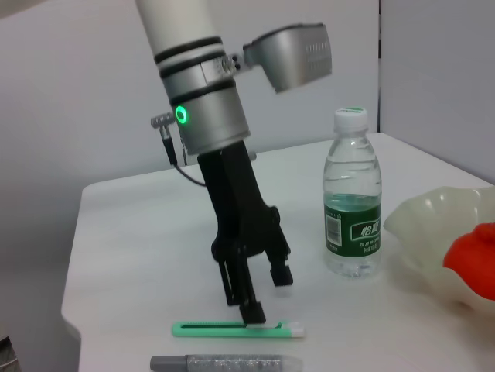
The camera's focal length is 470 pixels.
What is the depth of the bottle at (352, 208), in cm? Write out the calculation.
Physical span ≈ 17.9 cm
Edges: (352, 107), (352, 277)
Span in the image = 277 − 107 = 170 px
Depth = focal length × physical span / span in the image = 470 × 17.9 / 170 = 49.5 cm
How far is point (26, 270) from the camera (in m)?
0.91
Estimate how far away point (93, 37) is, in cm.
79.7
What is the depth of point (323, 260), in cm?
54.6
